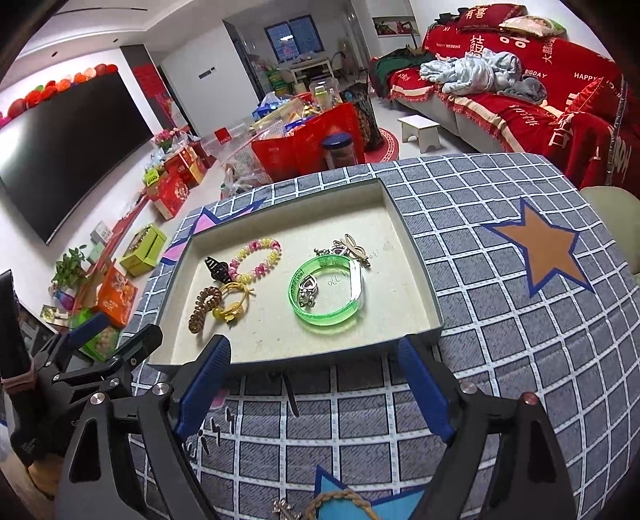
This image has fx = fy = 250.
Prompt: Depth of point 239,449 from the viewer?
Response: Close to 6.5 inches.

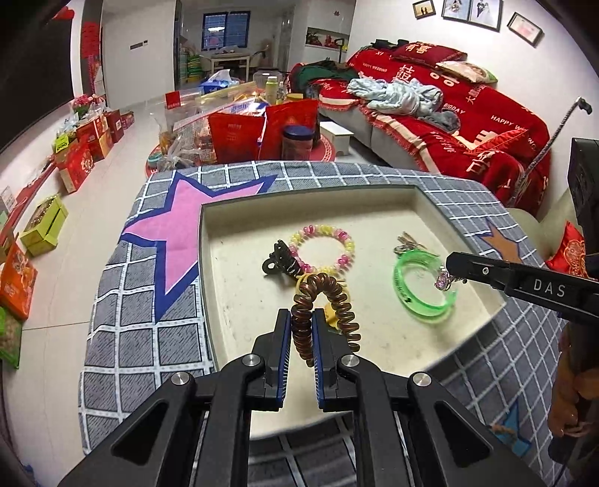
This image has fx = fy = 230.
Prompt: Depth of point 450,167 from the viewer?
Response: Close to 34.3 inches.

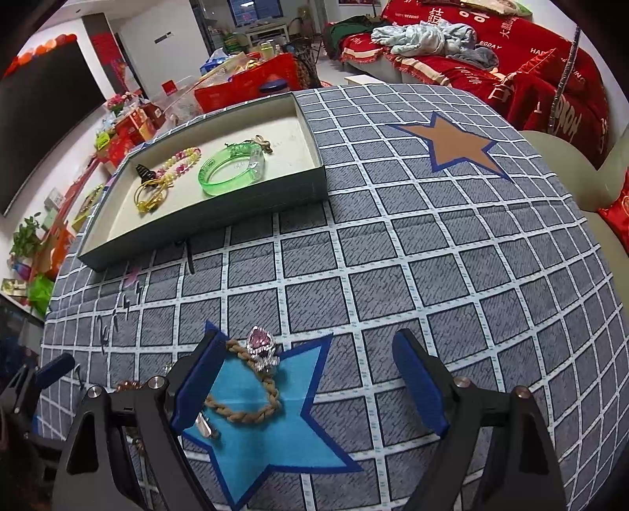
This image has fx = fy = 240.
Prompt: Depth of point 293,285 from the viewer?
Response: Close to 6.5 inches.

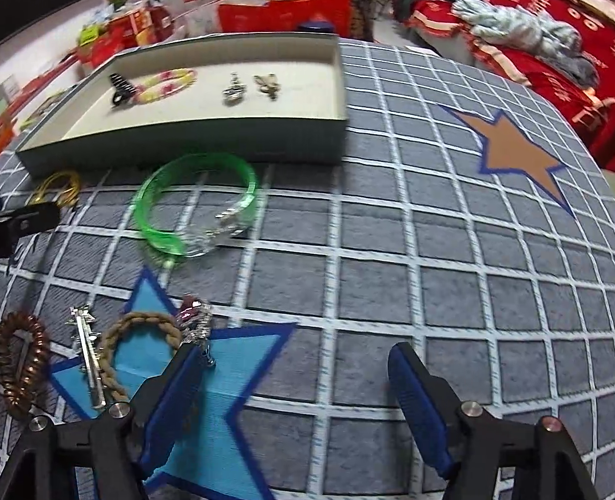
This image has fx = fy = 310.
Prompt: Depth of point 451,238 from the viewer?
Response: Close to 6.6 inches.

